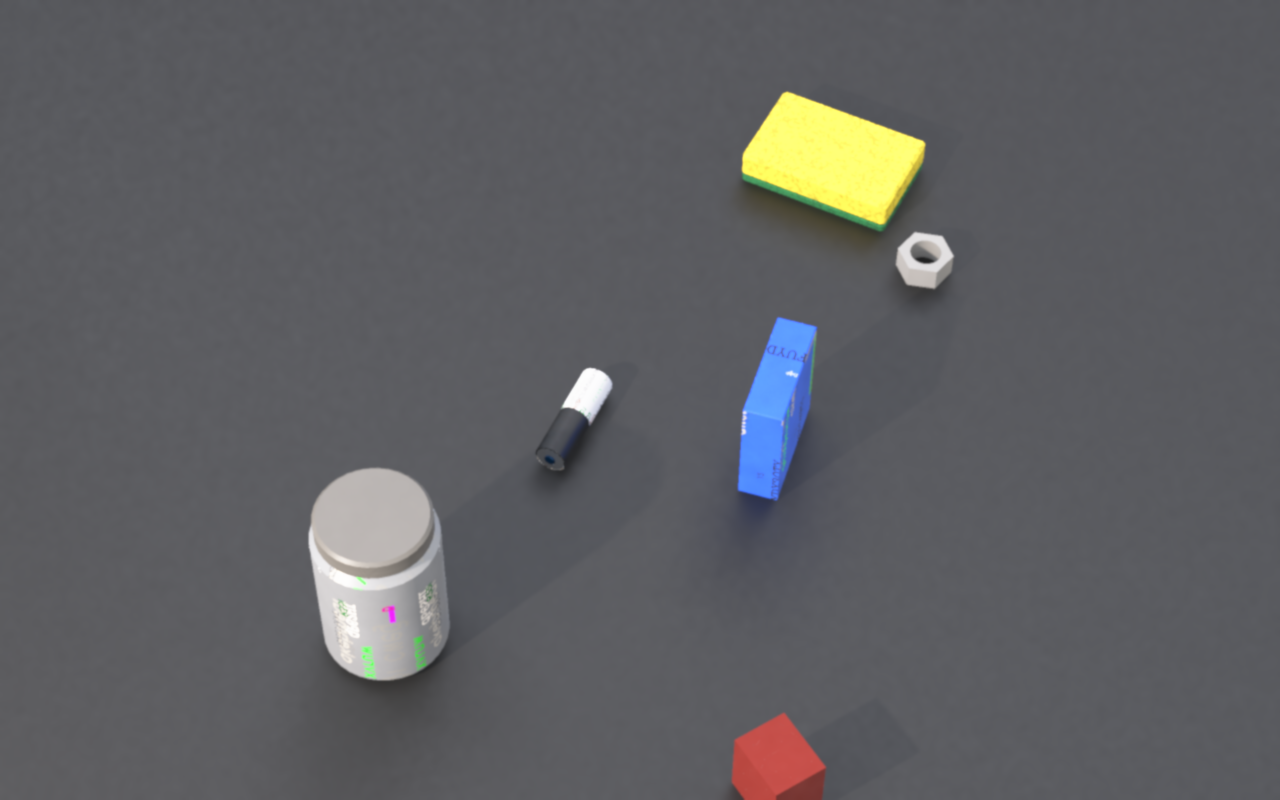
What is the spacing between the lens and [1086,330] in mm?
1735

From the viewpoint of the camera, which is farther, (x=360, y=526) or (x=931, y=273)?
(x=931, y=273)

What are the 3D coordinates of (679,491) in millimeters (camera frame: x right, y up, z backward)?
(25, -57, -1654)

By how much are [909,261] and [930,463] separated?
15.5cm

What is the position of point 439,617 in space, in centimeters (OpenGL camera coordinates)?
(-11.8, -12.8, -154.8)

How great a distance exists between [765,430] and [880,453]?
0.109 m

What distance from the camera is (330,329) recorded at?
173.2cm

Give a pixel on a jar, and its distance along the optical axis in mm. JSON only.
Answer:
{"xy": [379, 573], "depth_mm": 1478}

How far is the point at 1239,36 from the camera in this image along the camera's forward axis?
6.248 ft

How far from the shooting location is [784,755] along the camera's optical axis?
148.3 centimetres

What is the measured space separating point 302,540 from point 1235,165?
0.698 metres

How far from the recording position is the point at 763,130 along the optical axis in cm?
181.0

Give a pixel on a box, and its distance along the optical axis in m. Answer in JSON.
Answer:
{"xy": [776, 408], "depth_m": 1.589}

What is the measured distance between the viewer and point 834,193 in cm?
178.0

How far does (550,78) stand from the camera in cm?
187.4

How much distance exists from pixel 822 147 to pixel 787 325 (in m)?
0.216

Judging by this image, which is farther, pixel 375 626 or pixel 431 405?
pixel 431 405

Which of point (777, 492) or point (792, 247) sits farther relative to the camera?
point (792, 247)

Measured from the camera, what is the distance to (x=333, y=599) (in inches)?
59.34
